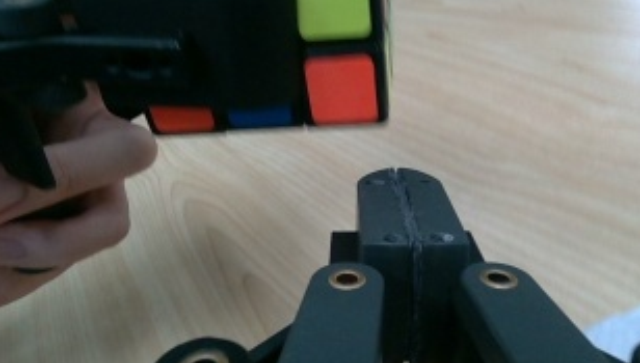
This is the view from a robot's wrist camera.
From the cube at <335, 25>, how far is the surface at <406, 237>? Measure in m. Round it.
0.04 metres

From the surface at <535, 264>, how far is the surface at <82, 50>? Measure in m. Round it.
0.16 metres

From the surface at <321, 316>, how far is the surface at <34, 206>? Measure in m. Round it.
0.10 metres

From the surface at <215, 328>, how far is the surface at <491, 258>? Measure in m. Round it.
0.12 metres

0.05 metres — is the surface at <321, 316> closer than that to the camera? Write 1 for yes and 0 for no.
0

